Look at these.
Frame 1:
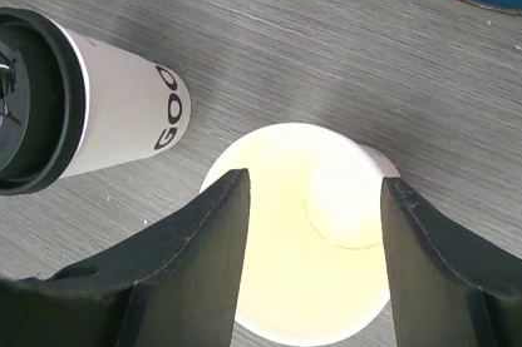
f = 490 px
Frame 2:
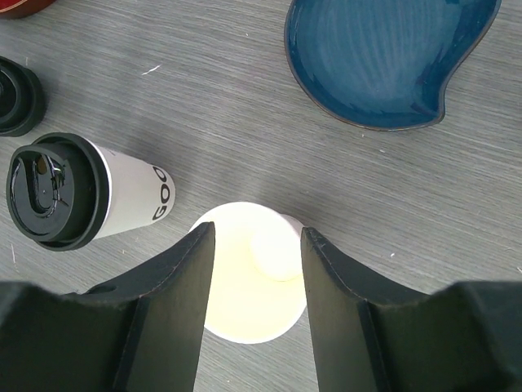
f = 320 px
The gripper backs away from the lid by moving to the right.
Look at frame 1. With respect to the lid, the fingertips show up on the right side of the frame.
